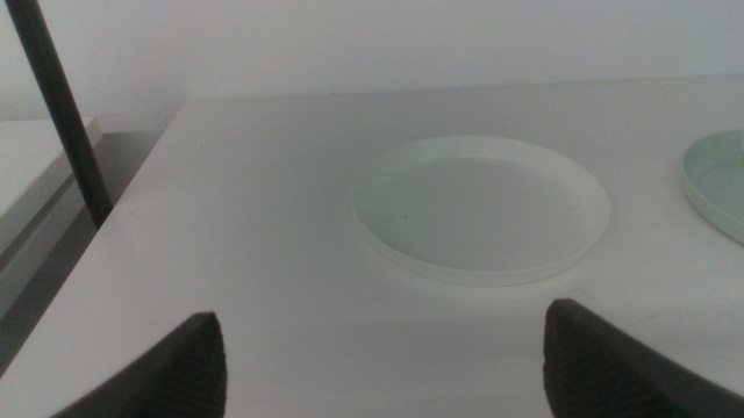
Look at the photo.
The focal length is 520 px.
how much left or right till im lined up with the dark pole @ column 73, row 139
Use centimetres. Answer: left: 24.0cm
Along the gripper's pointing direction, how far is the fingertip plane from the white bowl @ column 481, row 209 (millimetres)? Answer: 276mm
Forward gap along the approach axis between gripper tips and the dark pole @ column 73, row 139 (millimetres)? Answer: 314mm
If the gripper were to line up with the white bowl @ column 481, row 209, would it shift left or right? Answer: right
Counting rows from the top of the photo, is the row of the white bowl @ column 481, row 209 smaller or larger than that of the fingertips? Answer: smaller
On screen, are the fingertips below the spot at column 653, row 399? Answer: no
